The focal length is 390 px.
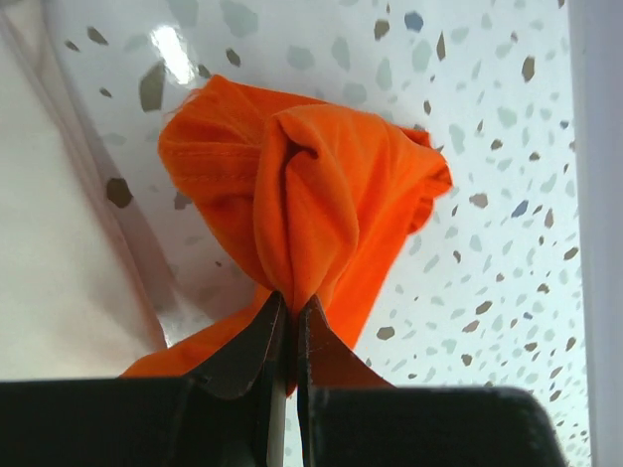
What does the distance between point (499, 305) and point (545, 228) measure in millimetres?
90

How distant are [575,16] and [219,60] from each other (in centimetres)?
29.6

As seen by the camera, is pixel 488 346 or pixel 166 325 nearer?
pixel 166 325

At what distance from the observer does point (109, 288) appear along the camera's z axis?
21.1 centimetres

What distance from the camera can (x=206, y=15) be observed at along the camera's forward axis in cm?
22.8

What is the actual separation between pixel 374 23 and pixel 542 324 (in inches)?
14.40

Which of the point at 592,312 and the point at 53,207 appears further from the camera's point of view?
the point at 592,312

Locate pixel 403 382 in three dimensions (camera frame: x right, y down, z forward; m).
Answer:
(0.091, 0.147, 0.378)

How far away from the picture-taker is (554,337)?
44.3 cm

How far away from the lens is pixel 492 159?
331mm

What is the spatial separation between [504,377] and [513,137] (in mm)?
270

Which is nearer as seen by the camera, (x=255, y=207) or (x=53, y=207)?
(x=255, y=207)

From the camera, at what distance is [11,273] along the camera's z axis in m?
0.191

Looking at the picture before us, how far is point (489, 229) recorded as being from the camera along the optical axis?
355mm

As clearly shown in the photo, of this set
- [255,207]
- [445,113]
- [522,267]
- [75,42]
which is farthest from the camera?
[522,267]

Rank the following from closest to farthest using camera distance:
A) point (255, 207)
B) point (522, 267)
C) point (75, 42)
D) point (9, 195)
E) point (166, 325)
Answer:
point (255, 207) → point (9, 195) → point (75, 42) → point (166, 325) → point (522, 267)

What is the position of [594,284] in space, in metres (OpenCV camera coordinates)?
(0.326, 0.059, 0.436)

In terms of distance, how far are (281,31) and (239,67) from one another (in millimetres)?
35

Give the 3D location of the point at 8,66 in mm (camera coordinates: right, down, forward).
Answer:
(-136, -75, 175)

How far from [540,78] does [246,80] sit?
0.249 metres

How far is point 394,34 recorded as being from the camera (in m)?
0.269

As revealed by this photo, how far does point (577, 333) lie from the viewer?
45.6cm

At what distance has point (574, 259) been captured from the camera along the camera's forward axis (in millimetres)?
412
